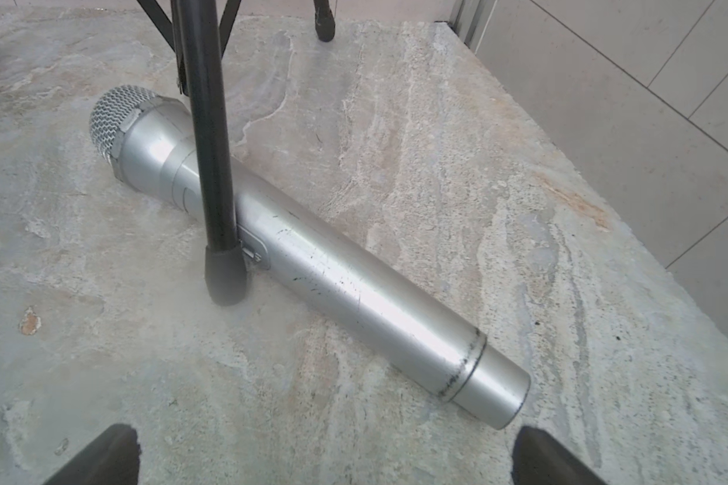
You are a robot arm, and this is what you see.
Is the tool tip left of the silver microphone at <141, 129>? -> No.
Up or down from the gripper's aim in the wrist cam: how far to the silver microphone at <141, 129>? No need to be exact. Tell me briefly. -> A correction of 0.04 metres up.
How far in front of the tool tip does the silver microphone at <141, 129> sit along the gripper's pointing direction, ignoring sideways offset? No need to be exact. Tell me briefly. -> Around 0.12 metres to go.
